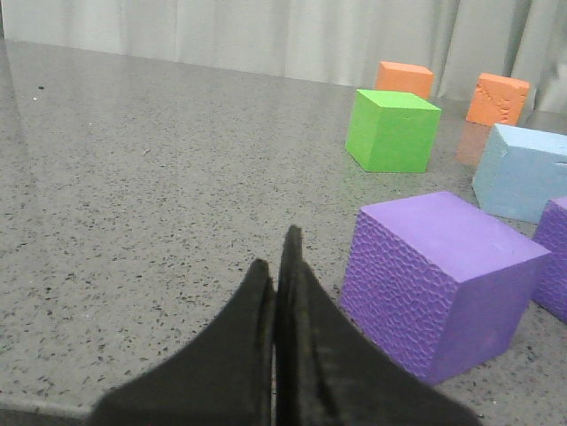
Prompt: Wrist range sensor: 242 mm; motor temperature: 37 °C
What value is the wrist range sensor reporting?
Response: The wrist range sensor reads 242 mm.

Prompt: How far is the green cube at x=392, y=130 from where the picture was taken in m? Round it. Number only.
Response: 0.39

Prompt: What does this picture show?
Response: Several brightly coloured blocks sit on a speckled grey surface, with a dark, pointed gripper in the foreground.

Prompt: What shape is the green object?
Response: The green object is shaped like a cube.

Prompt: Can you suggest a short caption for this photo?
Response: Colourful blocks on a speckled tabletop, seen from a gripper.

